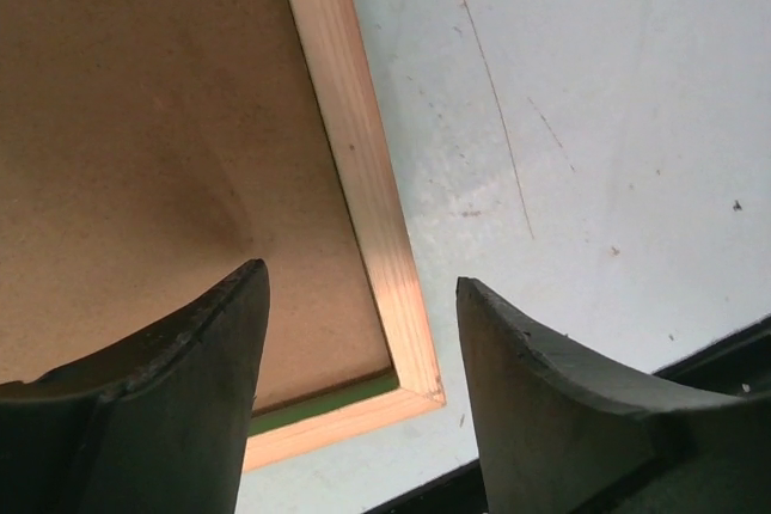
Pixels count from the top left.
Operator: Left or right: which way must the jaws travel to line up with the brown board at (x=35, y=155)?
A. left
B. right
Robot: A
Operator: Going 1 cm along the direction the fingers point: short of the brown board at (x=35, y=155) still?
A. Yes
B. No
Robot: A
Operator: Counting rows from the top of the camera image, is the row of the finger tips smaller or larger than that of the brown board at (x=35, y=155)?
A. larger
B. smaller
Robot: A
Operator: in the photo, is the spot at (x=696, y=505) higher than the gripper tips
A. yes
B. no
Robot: B
